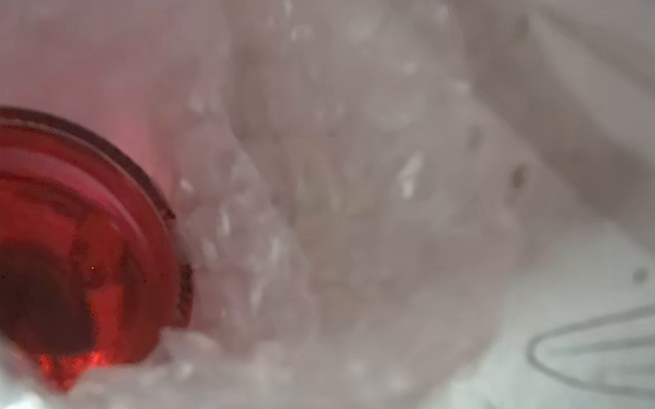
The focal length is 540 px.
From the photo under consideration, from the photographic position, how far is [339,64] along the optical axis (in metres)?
0.069

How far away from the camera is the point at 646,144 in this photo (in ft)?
0.165

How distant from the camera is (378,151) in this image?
67mm

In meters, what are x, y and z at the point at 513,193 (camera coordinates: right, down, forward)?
(0.017, -0.001, 0.057)

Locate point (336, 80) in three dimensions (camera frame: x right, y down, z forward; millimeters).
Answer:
(0, -13, 69)

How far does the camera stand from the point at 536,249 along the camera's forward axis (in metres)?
0.056

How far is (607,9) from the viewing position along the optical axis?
0.170ft

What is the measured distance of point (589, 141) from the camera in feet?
0.174

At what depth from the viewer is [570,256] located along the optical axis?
5.4 centimetres

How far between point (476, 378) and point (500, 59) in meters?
0.030

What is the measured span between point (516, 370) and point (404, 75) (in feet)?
0.104

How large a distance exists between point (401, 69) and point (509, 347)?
0.030 m

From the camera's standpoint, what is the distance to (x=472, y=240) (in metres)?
0.060

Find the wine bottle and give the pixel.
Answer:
(67,247)
